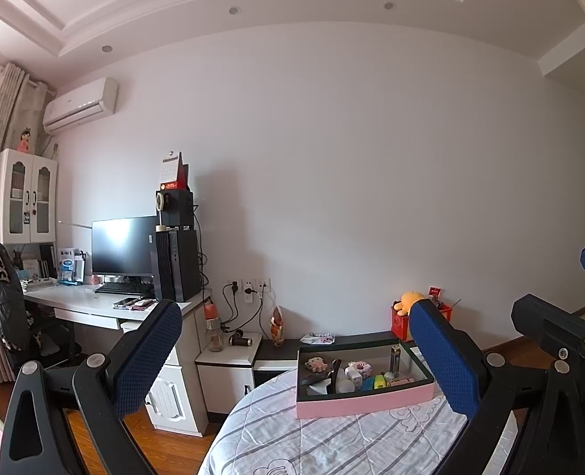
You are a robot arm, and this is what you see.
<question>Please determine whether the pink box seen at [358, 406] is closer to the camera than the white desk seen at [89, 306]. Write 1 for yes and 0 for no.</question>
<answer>1</answer>
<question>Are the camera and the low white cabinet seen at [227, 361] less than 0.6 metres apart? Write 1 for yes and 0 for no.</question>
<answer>0</answer>
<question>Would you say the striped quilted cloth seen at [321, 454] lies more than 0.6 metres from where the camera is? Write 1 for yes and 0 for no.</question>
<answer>0</answer>
